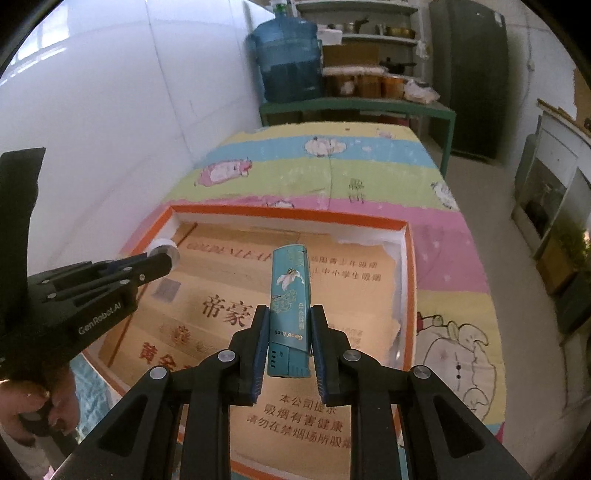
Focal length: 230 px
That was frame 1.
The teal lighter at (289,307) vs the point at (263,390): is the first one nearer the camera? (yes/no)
yes
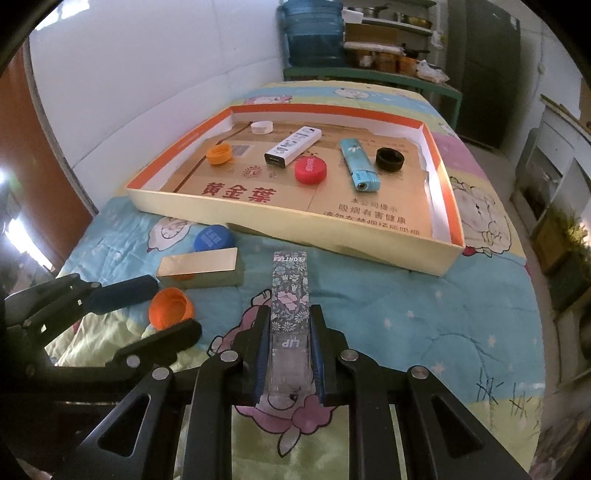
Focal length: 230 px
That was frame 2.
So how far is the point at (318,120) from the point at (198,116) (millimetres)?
Looks like 273 mm.
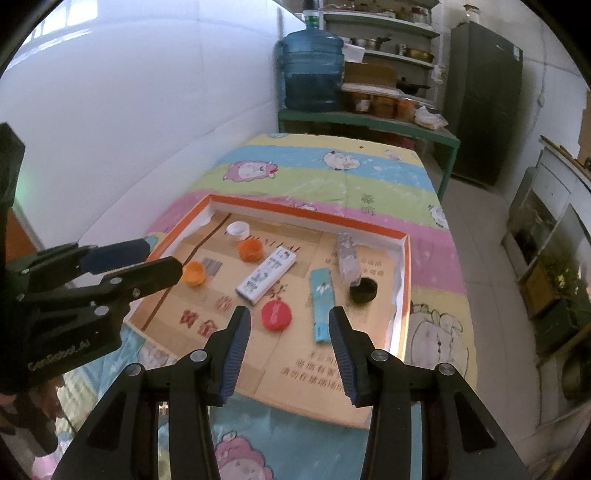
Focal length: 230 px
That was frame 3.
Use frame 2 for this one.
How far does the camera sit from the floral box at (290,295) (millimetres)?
Somewhere near 118 mm.
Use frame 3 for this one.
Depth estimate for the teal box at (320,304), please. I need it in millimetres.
Approximately 221 mm.
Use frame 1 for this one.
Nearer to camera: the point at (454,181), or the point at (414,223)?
the point at (414,223)
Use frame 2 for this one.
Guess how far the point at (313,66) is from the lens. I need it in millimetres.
Approximately 752 mm.
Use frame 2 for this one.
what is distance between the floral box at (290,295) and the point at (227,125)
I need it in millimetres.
Roughly 318 mm in a straight line.
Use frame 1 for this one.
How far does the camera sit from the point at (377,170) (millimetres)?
331 mm or so.
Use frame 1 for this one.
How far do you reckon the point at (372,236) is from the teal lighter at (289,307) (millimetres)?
Straight line: 134 mm.
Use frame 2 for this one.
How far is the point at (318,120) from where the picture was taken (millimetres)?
Depth: 289 mm.
